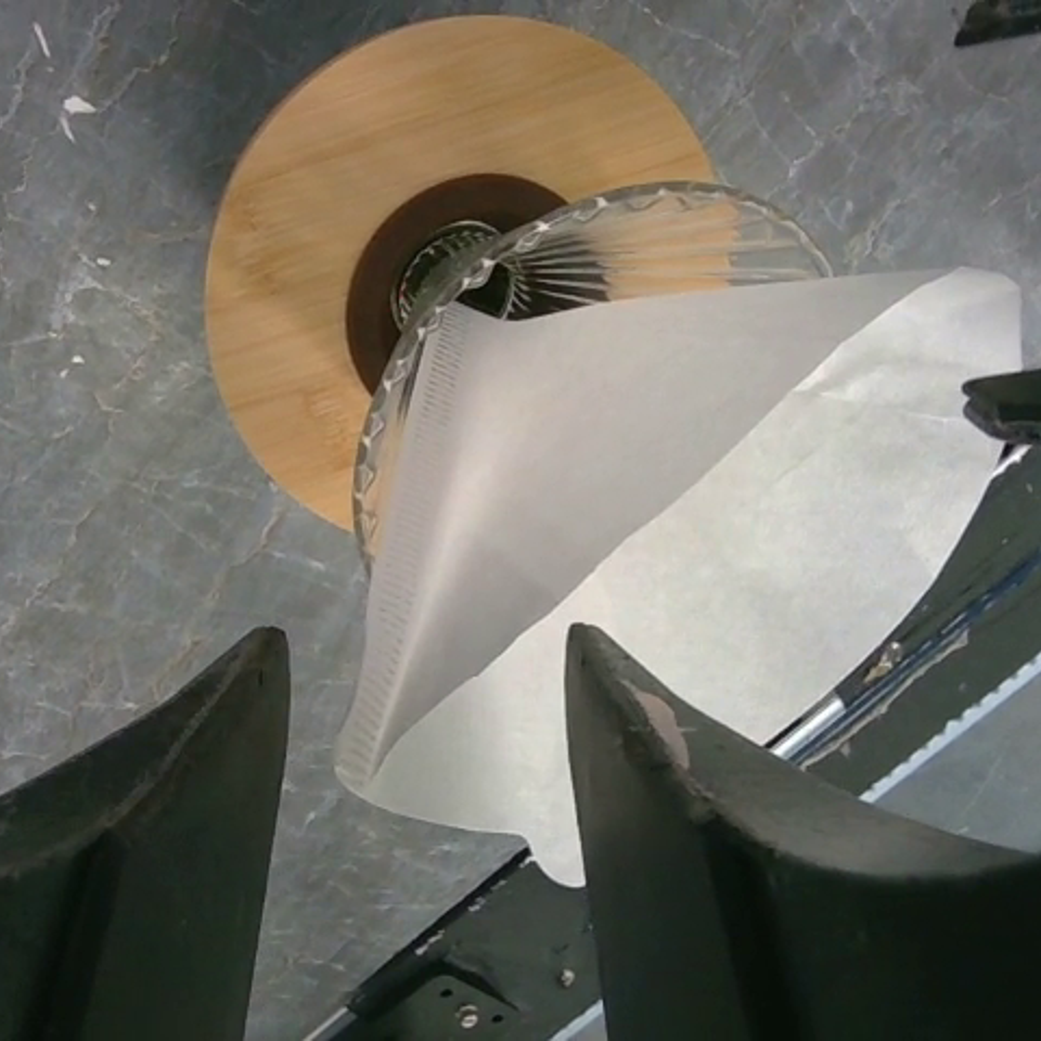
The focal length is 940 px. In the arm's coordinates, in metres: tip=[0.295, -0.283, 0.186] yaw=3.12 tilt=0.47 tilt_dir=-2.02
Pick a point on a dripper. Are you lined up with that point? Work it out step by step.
Dripper: pixel (304, 283)
Going straight down, the gripper lands at: (355, 458)
Offset right in the image ≈ -0.009 m
Offset up in the image ≈ 0.041 m
Image right, in the arm's axes = (cos(yaw), sin(yaw)) = (cos(3.12), sin(3.12)) = (-1.000, 0.022)
Image up, in the arm's axes = (-sin(yaw), cos(yaw)) = (-0.022, -1.000)
Move = offset right × image right + offset up × image up = -0.009 × (-1.000, 0.022) + 0.041 × (-0.022, -1.000) = (0.008, -0.041) m
Goal = tip + move = (0.295, -0.283) + (0.008, -0.041) = (0.303, -0.324) m
Length of the move = √(0.008² + (-0.041)²) = 0.042 m
Lined up (within 0.02 m)? 0.042 ≥ 0.02, so no
